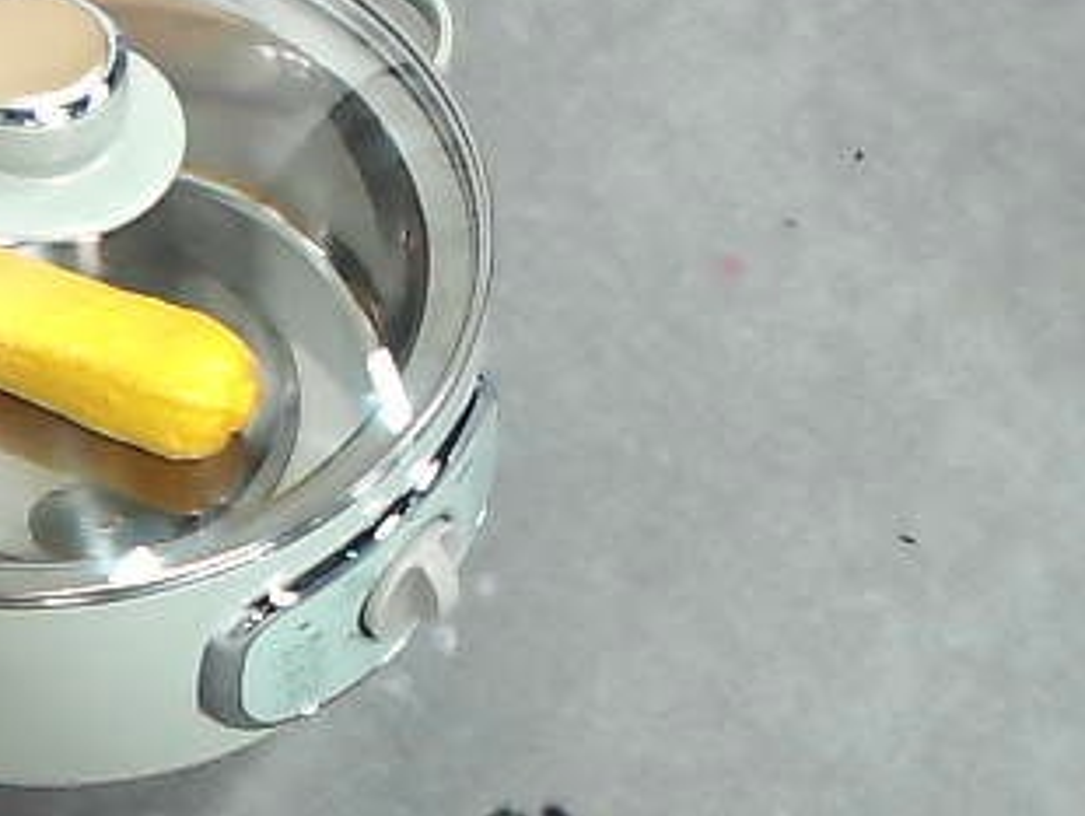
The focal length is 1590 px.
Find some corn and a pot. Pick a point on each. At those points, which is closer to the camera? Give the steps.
Corn: pixel (145, 372), depth ≈ 45.8 cm
Pot: pixel (155, 99), depth ≈ 40.4 cm
Comparison: 40.4 < 45.8
Answer: pot
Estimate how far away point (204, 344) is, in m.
0.463
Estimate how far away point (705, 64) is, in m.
0.680
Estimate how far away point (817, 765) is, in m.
0.529
